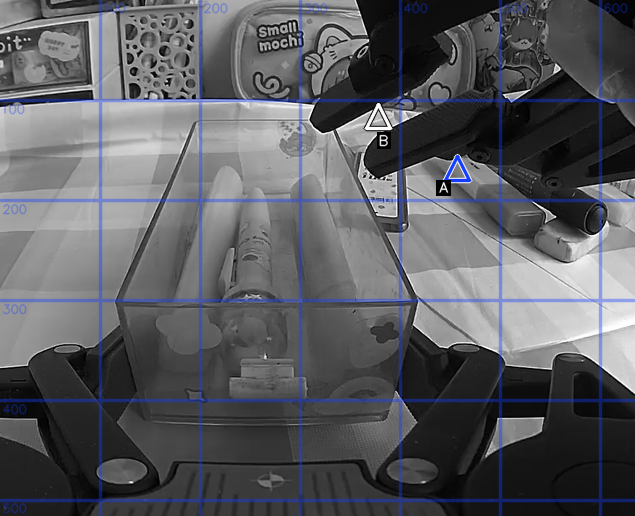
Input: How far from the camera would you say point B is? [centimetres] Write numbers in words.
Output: thirty-eight centimetres
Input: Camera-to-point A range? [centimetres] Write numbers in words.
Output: twenty-nine centimetres
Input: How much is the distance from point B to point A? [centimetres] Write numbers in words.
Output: eleven centimetres
